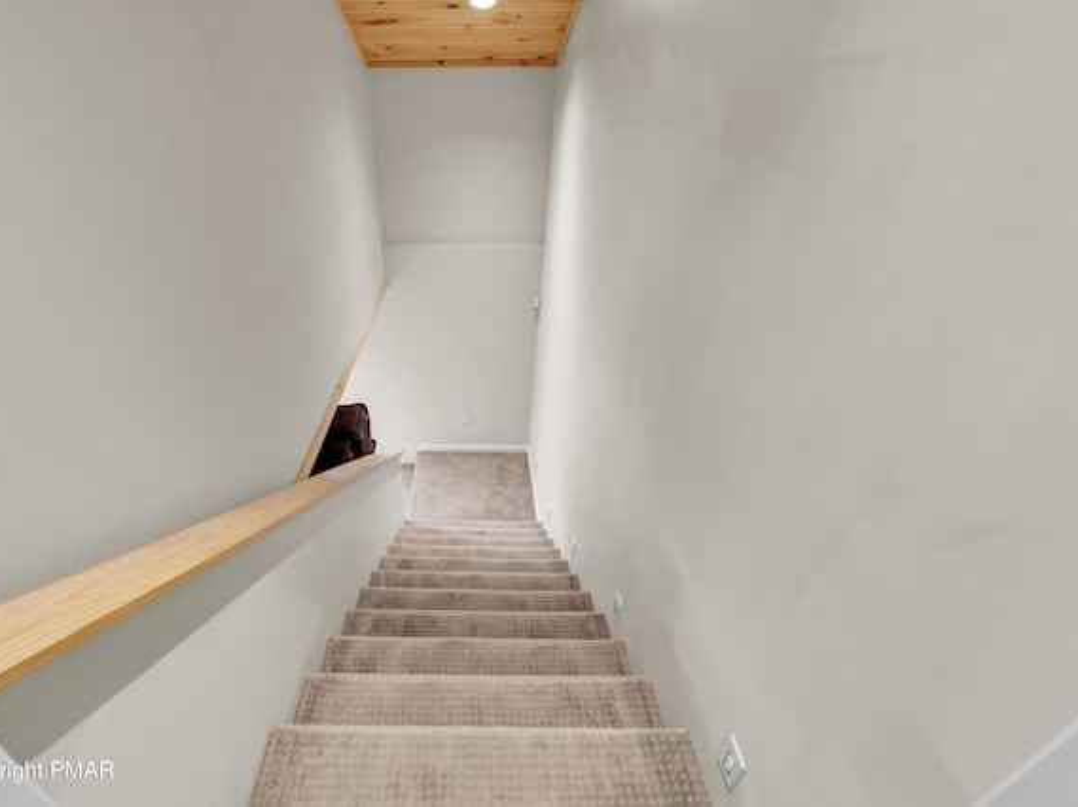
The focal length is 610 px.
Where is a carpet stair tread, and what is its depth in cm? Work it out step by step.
Location: (482, 699)
Edges: (300, 699), (656, 703)
Apparent span = √((656 − 300)² + (703 − 699)²) = 356 px
Physical span ≈ 95.3 cm
Distance = focal length × physical span ÷ apparent span = 610 × 95.3 ÷ 356 = 163.3 cm
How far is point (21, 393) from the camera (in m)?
1.053
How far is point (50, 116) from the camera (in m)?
1.104
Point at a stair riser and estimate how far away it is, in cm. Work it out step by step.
Location: (474, 656)
Edges: (326, 656), (626, 660)
Apparent span = √((626 − 326)² + (660 − 656)²) = 300 px
Physical span ≈ 90.7 cm
Distance = focal length × physical span ÷ apparent span = 610 × 90.7 ÷ 300 = 184.4 cm
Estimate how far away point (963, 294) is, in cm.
91.5
